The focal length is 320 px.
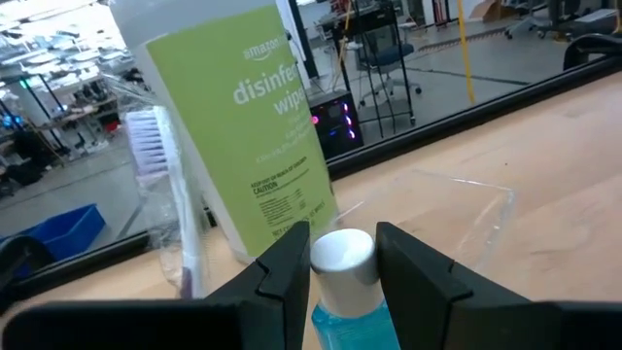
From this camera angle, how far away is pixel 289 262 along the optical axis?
0.245ft

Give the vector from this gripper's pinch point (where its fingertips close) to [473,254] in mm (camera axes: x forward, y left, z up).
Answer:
(77, -85, -26)

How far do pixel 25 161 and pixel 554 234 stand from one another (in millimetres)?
5990

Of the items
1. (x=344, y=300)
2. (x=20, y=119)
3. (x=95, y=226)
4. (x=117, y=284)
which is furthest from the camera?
(x=20, y=119)

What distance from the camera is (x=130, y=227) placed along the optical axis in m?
2.416

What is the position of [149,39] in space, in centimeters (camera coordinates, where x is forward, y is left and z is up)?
(18.5, 9.7, 8.2)

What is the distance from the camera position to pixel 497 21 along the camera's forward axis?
3820 millimetres

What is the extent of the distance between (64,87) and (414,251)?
5.853m

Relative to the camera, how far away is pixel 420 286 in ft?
0.236

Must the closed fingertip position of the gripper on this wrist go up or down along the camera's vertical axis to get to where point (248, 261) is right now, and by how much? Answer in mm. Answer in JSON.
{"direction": "down", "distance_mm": 48}

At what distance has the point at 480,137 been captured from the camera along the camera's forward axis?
29.0cm

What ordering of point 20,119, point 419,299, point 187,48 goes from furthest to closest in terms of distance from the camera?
point 20,119, point 187,48, point 419,299

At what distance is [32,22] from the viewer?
4176 mm

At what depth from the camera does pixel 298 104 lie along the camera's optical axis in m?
0.226

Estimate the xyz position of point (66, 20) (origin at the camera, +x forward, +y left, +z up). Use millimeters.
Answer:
(4344, 3442, 2192)

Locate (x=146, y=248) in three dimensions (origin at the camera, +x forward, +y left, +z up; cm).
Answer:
(32.6, 17.4, -7.3)

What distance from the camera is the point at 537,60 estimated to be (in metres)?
2.483

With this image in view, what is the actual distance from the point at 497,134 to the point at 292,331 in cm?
28.5

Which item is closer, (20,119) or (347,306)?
(347,306)

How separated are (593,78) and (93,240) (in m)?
3.083

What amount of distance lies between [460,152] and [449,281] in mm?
244

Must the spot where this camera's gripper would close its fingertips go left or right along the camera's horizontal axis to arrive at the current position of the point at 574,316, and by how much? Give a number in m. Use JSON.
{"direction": "right", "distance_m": 0.019}

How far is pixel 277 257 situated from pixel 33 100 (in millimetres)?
5918

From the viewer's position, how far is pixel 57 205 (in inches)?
136.84

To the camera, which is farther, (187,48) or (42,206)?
(42,206)

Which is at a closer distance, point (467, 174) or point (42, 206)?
point (467, 174)

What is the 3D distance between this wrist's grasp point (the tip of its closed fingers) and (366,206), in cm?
15.4
